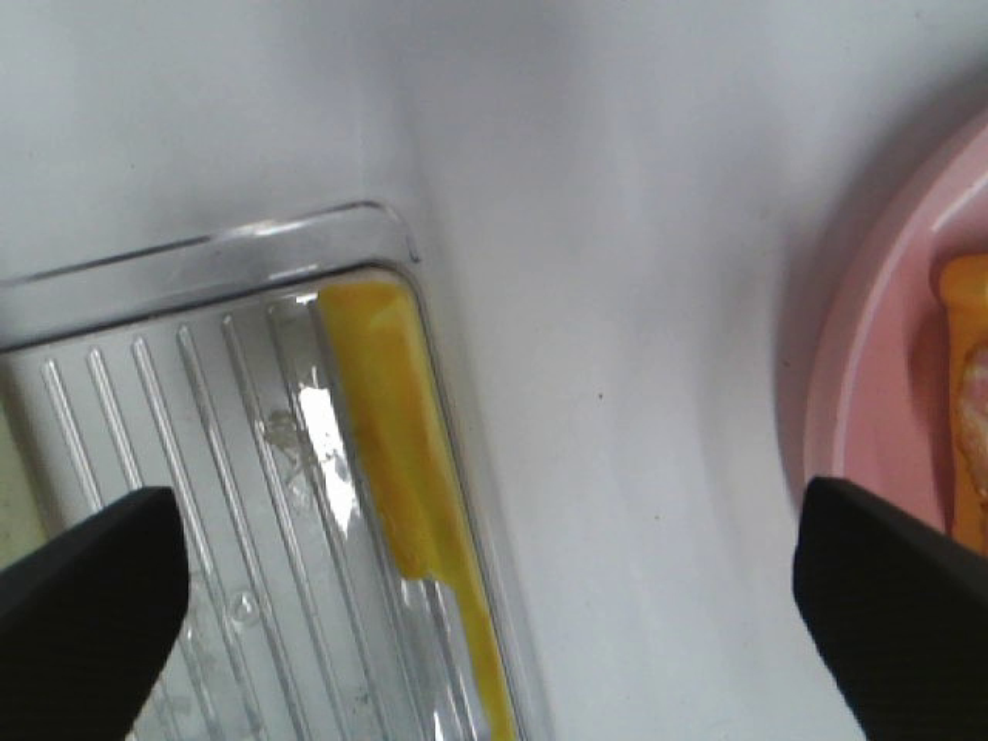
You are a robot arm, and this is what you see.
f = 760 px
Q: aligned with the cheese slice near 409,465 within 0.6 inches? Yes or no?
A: no
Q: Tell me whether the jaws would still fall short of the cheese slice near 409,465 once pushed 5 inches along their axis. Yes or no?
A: no
